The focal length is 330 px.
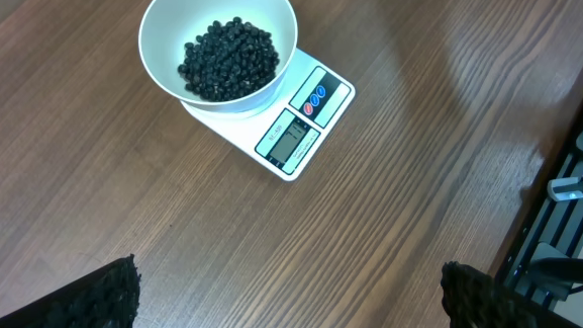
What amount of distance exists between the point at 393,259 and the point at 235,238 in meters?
0.190

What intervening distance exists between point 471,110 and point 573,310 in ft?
0.864

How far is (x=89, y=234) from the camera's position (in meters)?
0.397

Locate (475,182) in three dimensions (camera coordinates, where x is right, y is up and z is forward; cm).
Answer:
(23.3, -2.4, 40.9)

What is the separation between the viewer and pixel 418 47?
0.455 m

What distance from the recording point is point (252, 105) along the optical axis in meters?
0.371

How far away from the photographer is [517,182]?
0.409 m

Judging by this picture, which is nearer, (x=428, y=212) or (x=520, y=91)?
(x=428, y=212)

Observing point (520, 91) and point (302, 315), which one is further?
point (520, 91)

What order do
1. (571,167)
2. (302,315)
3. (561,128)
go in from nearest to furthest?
1. (302,315)
2. (571,167)
3. (561,128)

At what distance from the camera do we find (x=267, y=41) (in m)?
0.405

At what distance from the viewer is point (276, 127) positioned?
15.89 inches

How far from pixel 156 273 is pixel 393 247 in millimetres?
282

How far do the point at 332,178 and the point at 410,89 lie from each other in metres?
0.164

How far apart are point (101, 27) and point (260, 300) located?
42.7 centimetres

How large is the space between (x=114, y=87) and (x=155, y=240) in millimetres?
213

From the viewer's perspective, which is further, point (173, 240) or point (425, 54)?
point (425, 54)

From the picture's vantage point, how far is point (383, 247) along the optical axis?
0.391 meters

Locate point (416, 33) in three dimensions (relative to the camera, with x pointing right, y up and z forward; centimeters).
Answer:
(17.9, 18.5, 46.0)

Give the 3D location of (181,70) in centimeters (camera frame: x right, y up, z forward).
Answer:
(-13.3, 11.3, 39.7)

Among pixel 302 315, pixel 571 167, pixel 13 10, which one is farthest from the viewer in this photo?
pixel 13 10

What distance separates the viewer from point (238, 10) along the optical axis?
0.409 meters

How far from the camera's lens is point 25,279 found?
0.385 meters
